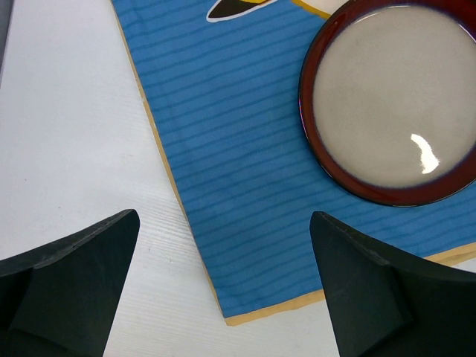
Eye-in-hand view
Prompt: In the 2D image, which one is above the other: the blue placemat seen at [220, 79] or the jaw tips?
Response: The blue placemat seen at [220, 79].

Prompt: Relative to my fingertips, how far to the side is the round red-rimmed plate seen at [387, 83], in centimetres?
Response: 15.1 centimetres right.

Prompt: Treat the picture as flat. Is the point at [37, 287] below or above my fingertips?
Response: Below.

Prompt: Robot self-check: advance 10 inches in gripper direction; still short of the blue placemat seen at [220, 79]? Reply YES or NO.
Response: NO.

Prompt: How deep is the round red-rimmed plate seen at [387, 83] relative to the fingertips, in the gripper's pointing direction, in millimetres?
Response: 168 millimetres.

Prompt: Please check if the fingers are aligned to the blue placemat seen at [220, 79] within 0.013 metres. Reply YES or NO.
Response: NO.

